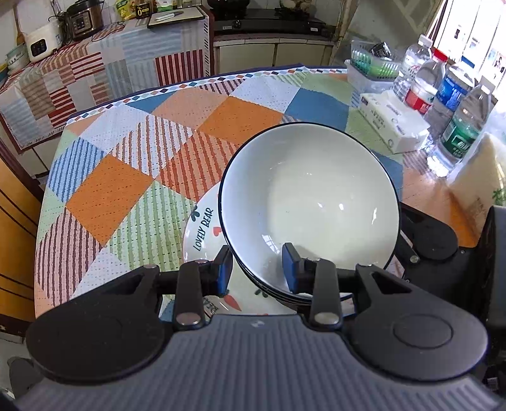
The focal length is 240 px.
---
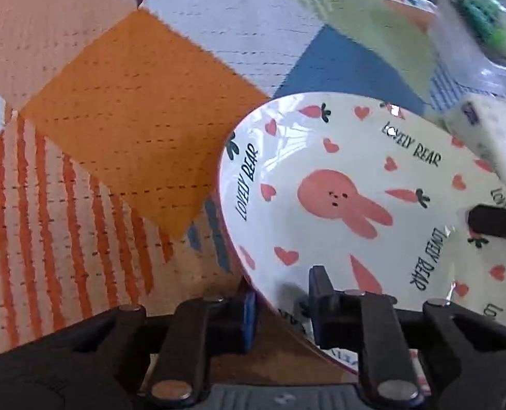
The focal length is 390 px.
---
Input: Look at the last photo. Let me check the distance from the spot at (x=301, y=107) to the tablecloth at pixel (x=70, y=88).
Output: Around 13.9 centimeters.
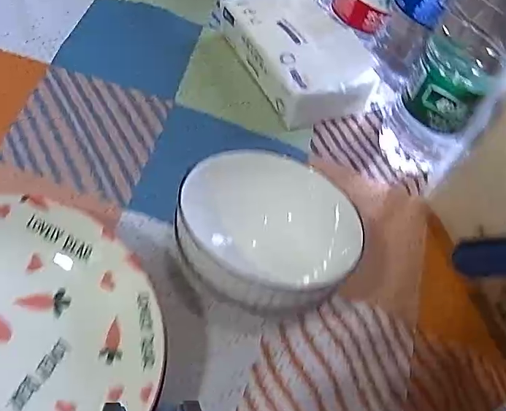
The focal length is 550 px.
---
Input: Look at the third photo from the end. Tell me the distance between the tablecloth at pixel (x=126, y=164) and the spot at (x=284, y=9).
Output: Around 141.0 centimeters.
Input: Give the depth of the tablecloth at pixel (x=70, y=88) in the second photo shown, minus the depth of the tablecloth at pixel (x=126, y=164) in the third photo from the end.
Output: -13.5 centimeters.
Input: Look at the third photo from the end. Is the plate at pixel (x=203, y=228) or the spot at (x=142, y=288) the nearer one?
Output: The spot at (x=142, y=288).
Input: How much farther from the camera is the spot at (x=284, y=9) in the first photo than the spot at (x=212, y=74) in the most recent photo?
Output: 63.0 centimeters.
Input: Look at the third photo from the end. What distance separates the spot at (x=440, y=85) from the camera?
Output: Around 30.9 centimeters.
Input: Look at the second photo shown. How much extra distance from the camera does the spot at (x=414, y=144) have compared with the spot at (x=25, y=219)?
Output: Around 3.5 centimeters.
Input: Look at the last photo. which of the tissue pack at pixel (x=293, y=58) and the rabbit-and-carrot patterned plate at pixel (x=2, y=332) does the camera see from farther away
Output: The tissue pack.
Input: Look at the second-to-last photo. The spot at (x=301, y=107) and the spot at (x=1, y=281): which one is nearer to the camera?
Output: The spot at (x=1, y=281).
